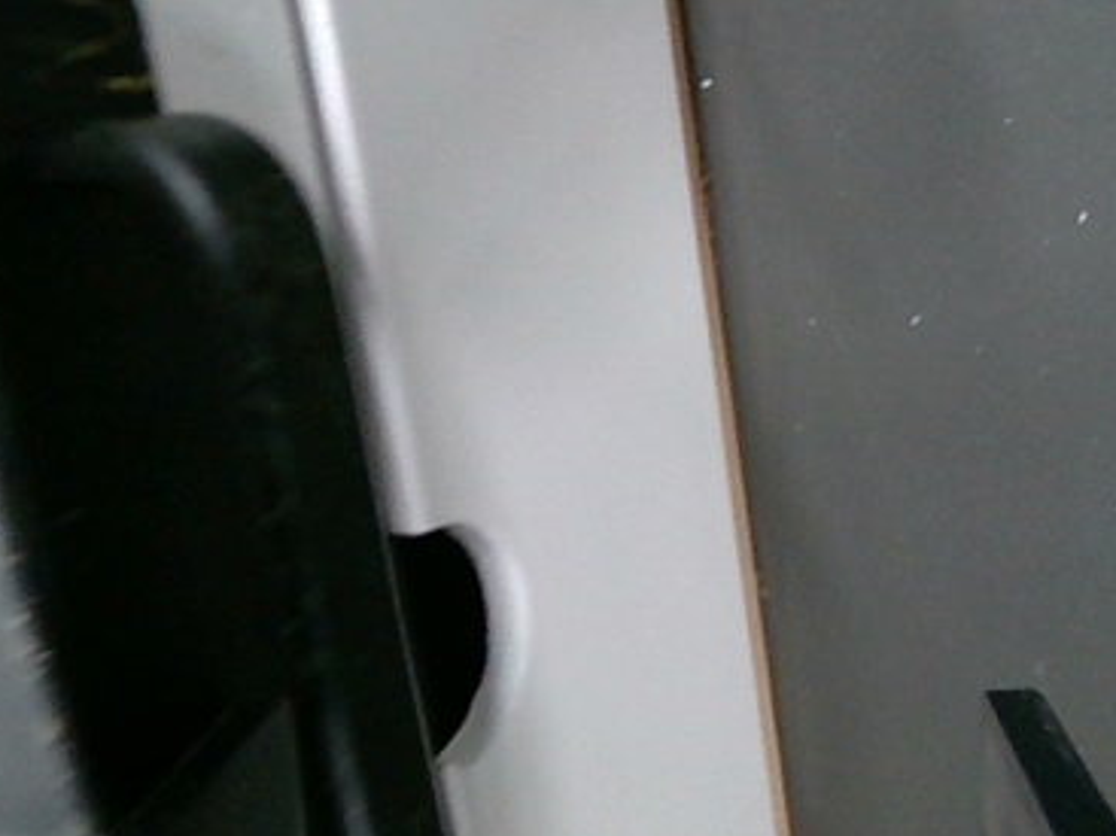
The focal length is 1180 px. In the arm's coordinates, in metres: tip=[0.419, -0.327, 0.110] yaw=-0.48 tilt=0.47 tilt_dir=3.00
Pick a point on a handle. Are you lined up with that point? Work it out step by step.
Handle: at (71, 342)
Spot straight below the gripper: (899, 482)
Offset right in the picture ≈ -0.038 m
Offset up in the picture ≈ 0.070 m
Picture right, in the arm's axes = (cos(yaw), sin(yaw)) = (cos(-0.48), sin(-0.48)) = (0.887, -0.462)
Picture up, in the arm's axes = (-sin(yaw), cos(yaw)) = (0.462, 0.887)
Move = offset right × picture right + offset up × picture up = -0.038 × (0.887, -0.462) + 0.070 × (0.462, 0.887) = (-0.001, 0.080) m
Target = tip + move = (0.419, -0.327) + (-0.001, 0.080) = (0.418, -0.247) m
Distance to move = √((-0.001)² + 0.080²) = 0.080 m
Lined up (within 0.02 m)? 0.080 ≥ 0.02, so no
